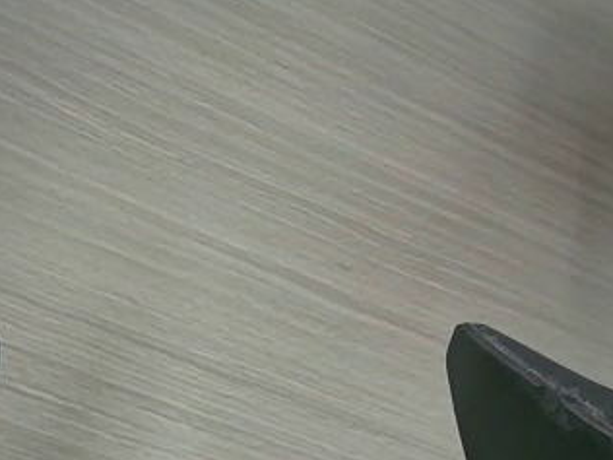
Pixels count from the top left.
The actual distance between the surface at (516,226) and the surface at (204,243) is close to 21.3 centimetres.
From where the picture was taken, the surface at (301,32) is about 49.2 centimetres away.
Measured from the camera, the surface at (516,226) is 50.6 centimetres away.
The photo places the surface at (544,371) at a depth of 12.1 centimetres.
The distance separating the surface at (138,348) and the surface at (130,220) is roughly 6.9 centimetres.
From where the picture was taken, the surface at (204,243) is about 41.2 centimetres away.
